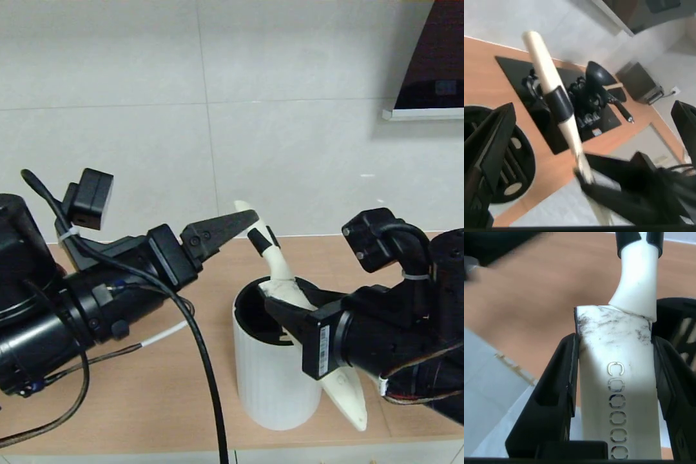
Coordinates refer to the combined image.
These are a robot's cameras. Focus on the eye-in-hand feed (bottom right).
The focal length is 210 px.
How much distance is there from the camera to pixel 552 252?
846mm

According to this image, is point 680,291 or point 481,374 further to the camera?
point 481,374

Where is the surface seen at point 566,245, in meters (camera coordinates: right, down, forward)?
(-0.055, -0.414, 0.848)

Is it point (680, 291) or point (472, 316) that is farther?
point (472, 316)

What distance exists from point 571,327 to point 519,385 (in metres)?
0.902

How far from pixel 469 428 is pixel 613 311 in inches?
53.53

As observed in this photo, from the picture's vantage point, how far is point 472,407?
118.3cm

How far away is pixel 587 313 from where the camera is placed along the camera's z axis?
13.9 centimetres

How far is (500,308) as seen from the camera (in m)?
0.730

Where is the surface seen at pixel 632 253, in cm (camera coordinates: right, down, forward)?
(3.6, -6.5, 14.1)

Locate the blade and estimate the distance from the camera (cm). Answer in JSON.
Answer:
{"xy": [616, 367], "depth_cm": 12.5}

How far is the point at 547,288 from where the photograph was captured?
0.707 meters

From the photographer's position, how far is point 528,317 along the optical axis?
25.64 inches

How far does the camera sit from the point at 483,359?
1106 millimetres

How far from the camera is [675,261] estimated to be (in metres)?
0.587

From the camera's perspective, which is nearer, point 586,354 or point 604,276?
point 586,354

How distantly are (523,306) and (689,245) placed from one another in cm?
55.6
